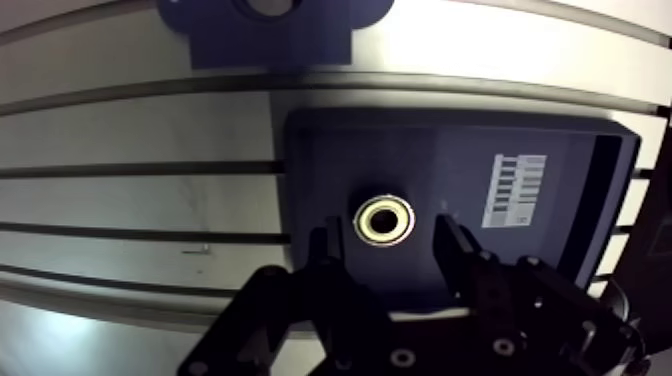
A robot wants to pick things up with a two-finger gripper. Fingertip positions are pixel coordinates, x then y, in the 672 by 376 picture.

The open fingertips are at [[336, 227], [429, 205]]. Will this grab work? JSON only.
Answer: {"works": true}

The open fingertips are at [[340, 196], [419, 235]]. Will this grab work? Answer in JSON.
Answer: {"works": true}

